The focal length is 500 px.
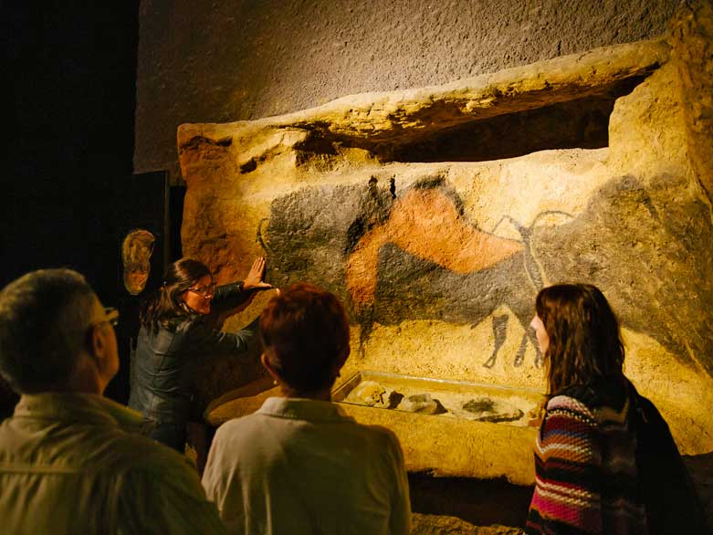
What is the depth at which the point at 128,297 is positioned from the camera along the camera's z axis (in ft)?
10.3

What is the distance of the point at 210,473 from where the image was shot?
3.05ft

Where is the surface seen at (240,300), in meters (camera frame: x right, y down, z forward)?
(-0.67, 0.19, 2.95)

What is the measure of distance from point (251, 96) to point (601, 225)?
2388 millimetres

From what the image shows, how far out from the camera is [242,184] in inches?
123

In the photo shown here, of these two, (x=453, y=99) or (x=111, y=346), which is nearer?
(x=111, y=346)

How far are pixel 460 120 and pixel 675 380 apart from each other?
1.65m

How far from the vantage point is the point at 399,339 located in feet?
9.32

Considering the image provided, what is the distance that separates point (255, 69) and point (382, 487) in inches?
125

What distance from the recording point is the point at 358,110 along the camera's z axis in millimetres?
2786

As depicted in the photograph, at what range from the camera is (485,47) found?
110 inches

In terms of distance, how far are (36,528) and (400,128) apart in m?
2.49

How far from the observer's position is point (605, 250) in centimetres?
229

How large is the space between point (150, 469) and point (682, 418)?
2.07 m

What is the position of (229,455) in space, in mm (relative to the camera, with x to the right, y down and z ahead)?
(-222, 329, 891)

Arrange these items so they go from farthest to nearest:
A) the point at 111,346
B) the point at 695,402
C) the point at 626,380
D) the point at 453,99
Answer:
the point at 453,99
the point at 695,402
the point at 626,380
the point at 111,346

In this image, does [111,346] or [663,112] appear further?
[663,112]

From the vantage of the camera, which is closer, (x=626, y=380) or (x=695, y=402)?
(x=626, y=380)

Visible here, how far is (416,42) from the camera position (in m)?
2.99

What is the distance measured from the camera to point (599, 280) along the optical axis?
2.32 m

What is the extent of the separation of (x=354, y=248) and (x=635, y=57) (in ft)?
5.34

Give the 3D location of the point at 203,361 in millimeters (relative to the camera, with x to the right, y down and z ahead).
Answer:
(-789, 483, 2622)

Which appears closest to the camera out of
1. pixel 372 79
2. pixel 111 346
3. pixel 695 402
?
pixel 111 346
